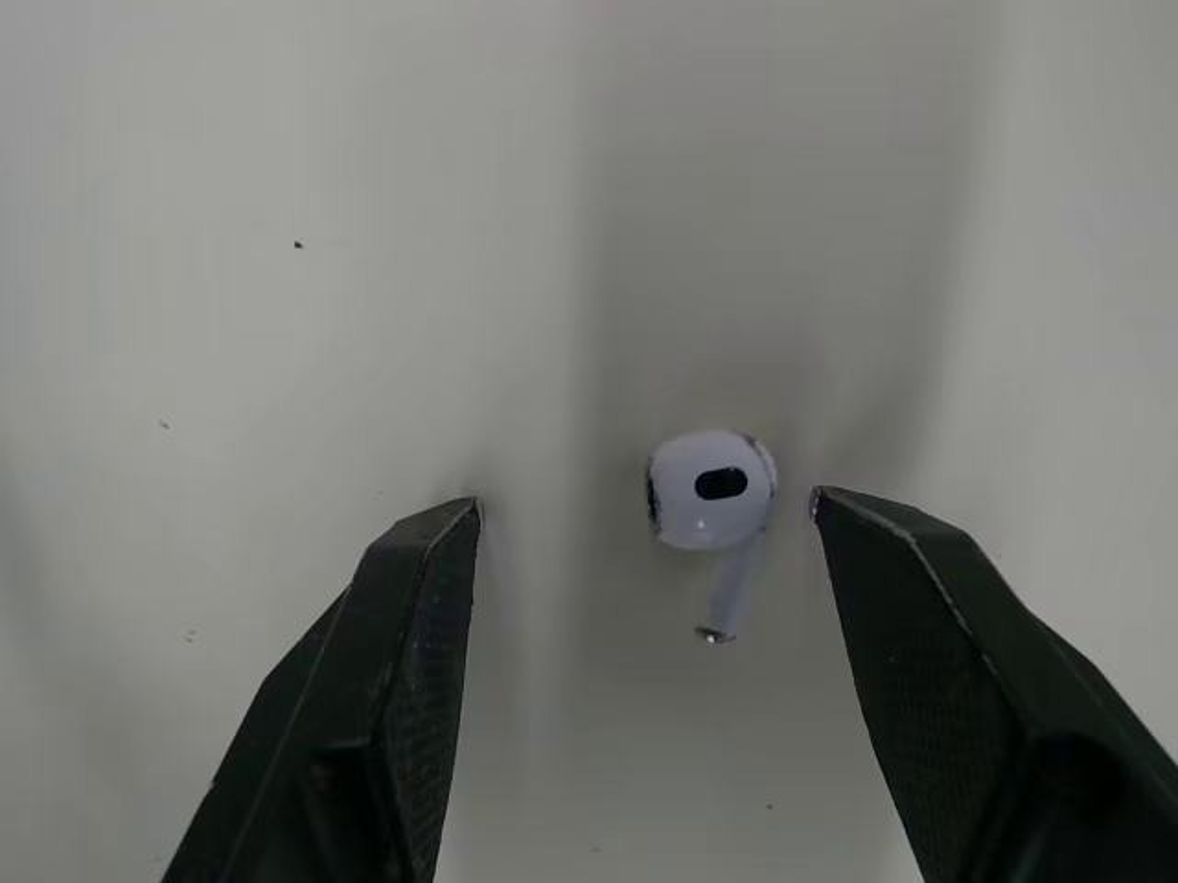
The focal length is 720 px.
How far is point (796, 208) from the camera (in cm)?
9.0
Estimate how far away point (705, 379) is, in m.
0.096
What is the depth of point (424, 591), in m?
0.073
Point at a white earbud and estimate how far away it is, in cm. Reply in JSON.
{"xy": [709, 479], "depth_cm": 9.8}
